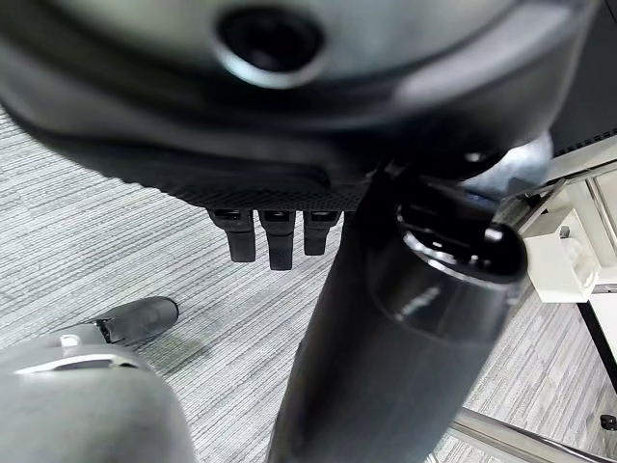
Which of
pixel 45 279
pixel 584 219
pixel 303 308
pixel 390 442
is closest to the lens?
pixel 390 442

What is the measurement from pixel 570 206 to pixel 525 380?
0.654 metres

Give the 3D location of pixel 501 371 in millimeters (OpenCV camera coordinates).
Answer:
(615, 443, 1006)

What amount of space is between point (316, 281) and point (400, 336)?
2.149 feet

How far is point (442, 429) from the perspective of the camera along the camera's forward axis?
9.0 centimetres

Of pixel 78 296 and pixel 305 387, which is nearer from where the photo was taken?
pixel 305 387

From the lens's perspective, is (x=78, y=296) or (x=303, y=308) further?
(x=303, y=308)

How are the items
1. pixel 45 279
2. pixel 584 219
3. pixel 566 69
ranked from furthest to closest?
pixel 584 219, pixel 45 279, pixel 566 69

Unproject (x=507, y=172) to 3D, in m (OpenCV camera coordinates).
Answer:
(0.046, -0.018, 0.073)

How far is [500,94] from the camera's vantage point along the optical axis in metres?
0.054

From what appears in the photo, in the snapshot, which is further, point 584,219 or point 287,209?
point 584,219

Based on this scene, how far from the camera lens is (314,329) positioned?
0.338ft

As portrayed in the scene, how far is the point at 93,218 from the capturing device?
543 millimetres

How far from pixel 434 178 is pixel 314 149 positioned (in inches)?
1.28

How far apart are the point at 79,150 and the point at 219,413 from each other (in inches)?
26.50

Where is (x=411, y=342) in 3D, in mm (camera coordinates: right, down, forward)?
(23, 26, 77)

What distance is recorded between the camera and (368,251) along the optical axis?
0.078 m

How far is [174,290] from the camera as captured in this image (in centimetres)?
58.6

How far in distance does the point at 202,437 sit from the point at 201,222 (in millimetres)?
433

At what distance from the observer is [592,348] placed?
129.2 cm

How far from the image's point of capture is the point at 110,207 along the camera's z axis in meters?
0.555

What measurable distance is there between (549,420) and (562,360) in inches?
9.40

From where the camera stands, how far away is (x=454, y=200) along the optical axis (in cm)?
7.5
